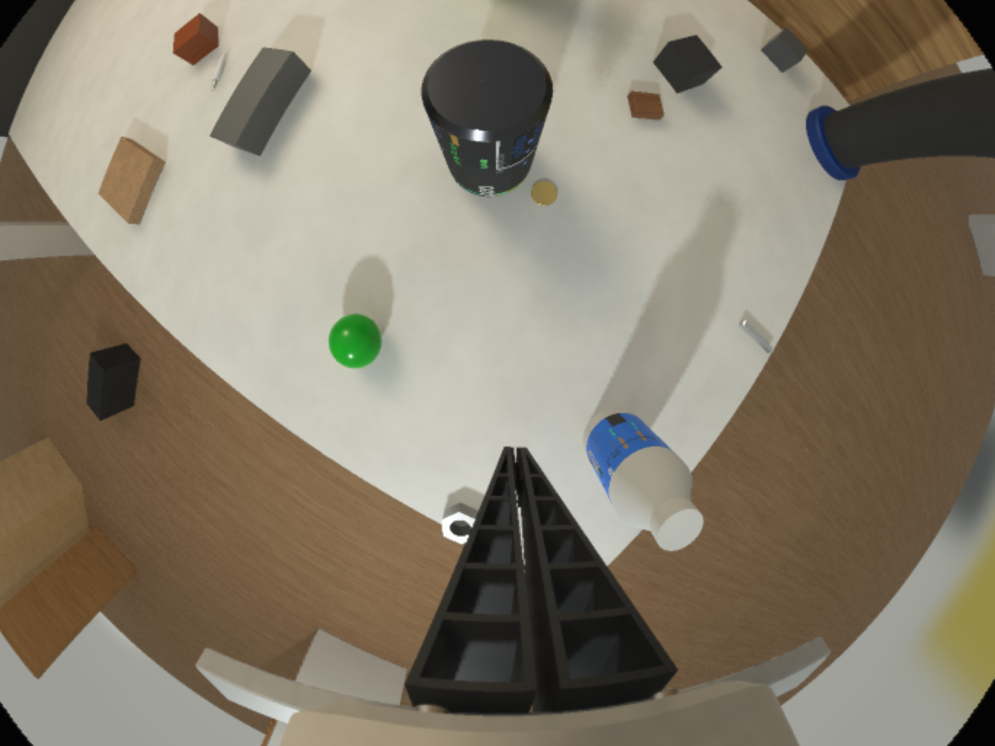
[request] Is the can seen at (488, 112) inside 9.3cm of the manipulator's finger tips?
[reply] No.
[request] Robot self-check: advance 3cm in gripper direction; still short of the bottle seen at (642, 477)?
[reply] Yes.
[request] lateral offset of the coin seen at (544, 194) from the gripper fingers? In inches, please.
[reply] 1.2in to the right.
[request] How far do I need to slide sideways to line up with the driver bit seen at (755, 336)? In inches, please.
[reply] 9.3in to the right.
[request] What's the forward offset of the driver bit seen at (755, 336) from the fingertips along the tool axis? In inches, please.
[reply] 6.0in.
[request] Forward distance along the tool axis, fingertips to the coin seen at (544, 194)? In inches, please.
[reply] 6.4in.
